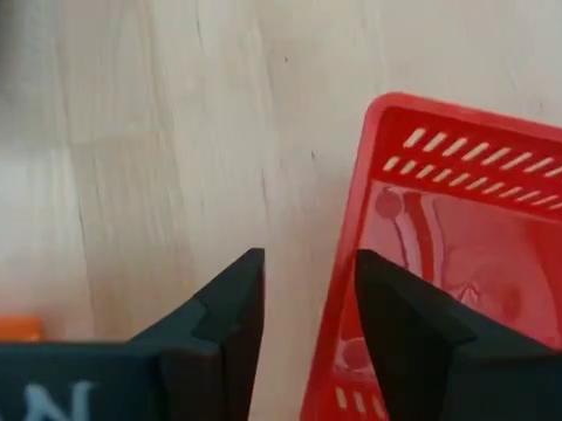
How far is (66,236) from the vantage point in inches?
6.58

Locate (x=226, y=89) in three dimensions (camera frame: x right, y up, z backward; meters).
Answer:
(-0.026, 0.057, -0.177)

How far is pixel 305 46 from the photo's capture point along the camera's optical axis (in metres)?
0.18

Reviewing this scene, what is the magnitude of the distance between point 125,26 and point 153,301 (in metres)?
0.13

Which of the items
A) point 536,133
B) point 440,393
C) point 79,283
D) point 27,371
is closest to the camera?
point 27,371

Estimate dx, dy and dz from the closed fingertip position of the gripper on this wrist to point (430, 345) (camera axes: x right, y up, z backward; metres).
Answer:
(0.017, -0.005, 0.044)

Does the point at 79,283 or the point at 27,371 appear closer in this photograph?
the point at 27,371

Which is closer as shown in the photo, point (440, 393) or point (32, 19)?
point (440, 393)

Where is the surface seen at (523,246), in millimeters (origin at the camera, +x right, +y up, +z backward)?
(107, -16, -169)

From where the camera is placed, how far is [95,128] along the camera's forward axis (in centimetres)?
17.3

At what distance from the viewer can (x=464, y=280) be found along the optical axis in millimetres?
167

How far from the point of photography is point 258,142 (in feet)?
0.57

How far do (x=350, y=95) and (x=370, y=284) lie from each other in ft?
0.37

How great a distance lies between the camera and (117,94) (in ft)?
0.58

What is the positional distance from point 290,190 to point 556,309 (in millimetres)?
127

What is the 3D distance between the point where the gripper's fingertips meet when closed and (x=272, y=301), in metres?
0.06

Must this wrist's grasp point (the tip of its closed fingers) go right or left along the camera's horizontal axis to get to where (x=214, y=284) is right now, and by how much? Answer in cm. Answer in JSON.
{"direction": "left", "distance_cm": 2.3}

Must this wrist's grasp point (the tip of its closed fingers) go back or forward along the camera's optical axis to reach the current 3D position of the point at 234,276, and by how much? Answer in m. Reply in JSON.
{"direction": "back", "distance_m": 0.021}

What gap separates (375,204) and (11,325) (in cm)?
15.8

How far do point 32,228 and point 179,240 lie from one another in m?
0.07

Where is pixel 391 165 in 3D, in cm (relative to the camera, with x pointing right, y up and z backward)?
(4.4, 1.8, -15.2)

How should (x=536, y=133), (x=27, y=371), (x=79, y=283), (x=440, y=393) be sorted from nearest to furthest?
(x=27, y=371) < (x=440, y=393) < (x=536, y=133) < (x=79, y=283)

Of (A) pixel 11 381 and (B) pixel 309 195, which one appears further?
(B) pixel 309 195

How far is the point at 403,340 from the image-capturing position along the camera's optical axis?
0.07m

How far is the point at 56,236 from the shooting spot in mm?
167

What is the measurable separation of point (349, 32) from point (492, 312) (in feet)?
0.47

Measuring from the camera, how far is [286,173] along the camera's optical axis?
17.2 cm
